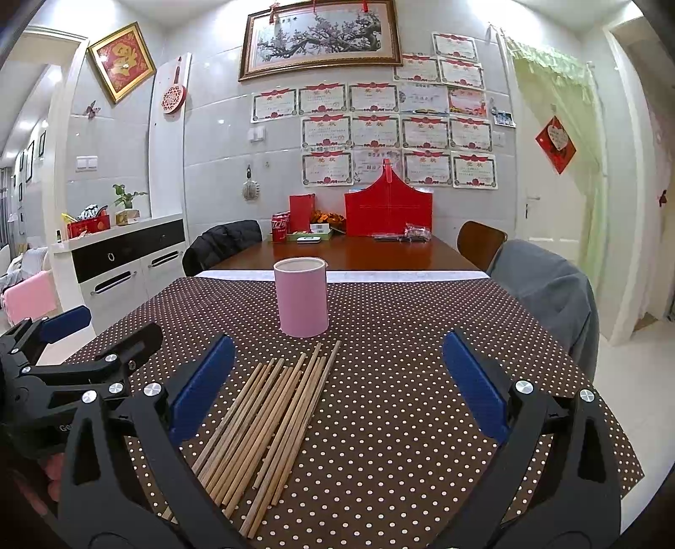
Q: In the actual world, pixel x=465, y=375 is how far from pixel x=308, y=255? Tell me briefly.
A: About 81.9 centimeters, straight-line.
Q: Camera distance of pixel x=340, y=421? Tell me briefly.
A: 23.0 centimeters.
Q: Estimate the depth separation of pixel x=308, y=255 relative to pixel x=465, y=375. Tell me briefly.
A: Something like 80.3 centimeters.
